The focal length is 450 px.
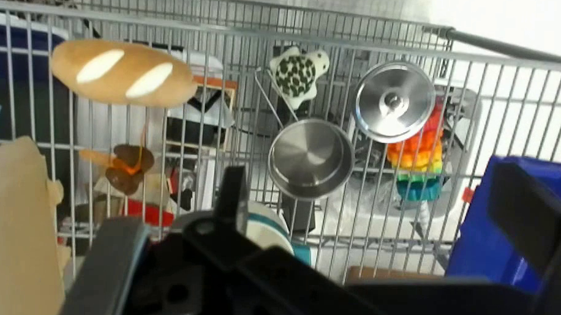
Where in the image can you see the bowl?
(267, 228)

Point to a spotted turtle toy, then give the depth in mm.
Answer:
(297, 75), 482 mm

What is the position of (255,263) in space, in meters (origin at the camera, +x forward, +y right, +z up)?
(0.097, -0.005, -0.022)

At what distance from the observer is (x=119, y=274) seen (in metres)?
0.100

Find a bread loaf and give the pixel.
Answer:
(124, 73)

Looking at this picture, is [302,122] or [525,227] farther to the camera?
[302,122]

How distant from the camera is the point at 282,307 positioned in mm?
86

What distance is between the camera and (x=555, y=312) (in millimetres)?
78

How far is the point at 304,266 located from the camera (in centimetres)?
9.5

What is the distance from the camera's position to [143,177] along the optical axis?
1.649ft

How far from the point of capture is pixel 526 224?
0.138 m

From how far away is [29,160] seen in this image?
480 mm

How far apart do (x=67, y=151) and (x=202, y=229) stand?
0.476m

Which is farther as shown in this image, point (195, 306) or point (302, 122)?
point (302, 122)

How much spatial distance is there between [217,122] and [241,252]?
782 millimetres

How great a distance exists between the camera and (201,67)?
2.858ft

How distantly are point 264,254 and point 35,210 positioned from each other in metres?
0.478

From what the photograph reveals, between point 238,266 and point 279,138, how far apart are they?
421 mm

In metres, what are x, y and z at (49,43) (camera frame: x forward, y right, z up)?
(0.493, -0.252, 0.125)

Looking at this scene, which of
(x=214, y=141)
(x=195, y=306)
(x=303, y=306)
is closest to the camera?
(x=303, y=306)
